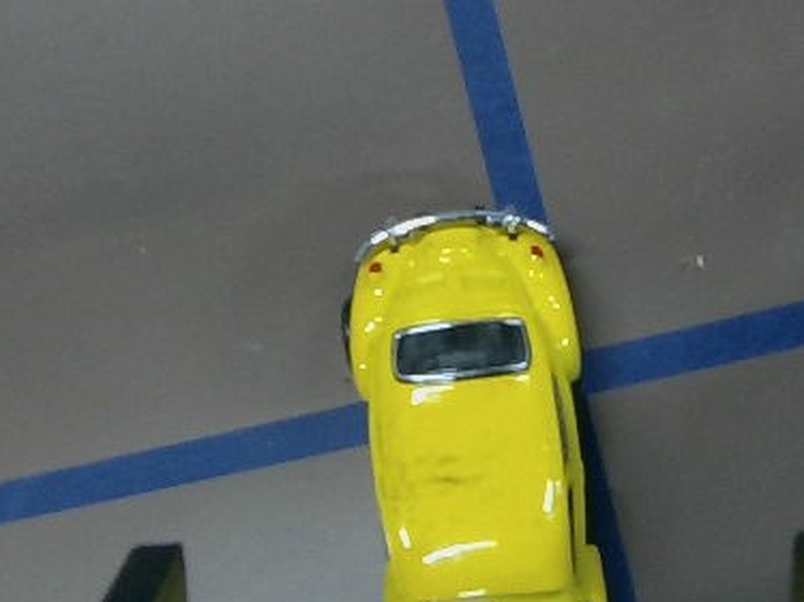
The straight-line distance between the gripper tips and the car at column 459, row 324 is 4.9 cm.
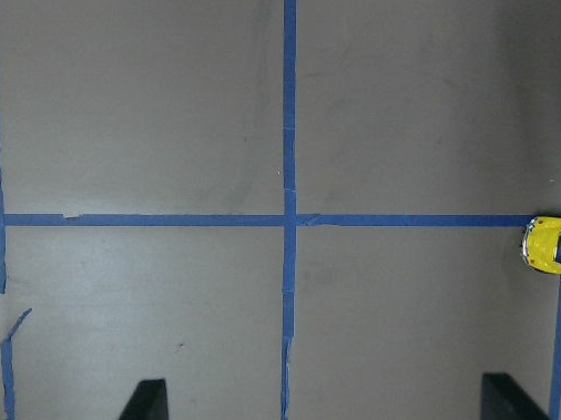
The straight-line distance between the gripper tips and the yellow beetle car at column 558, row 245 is 33.7 cm.
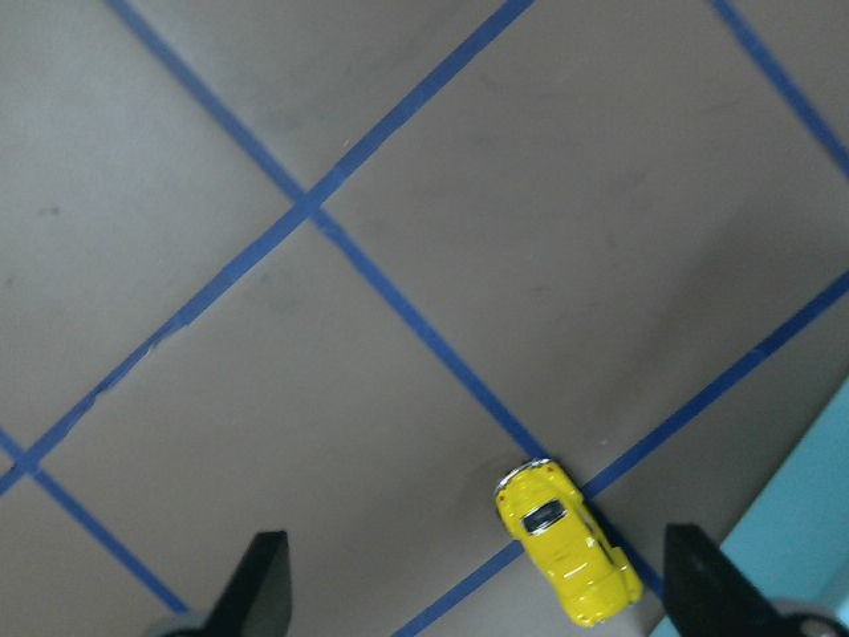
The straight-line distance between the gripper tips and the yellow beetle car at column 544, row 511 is 21.0 cm.
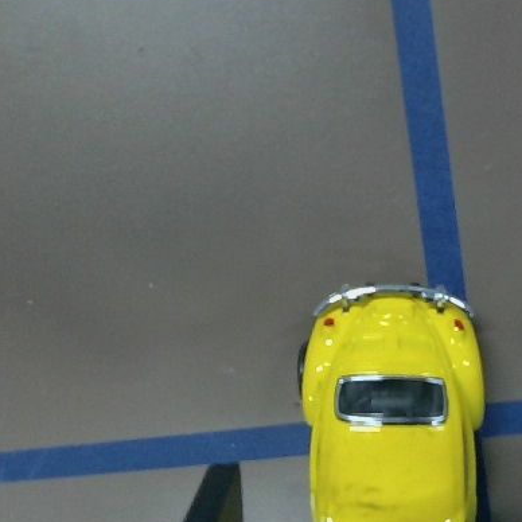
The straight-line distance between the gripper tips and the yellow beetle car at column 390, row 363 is 3.3 cm.
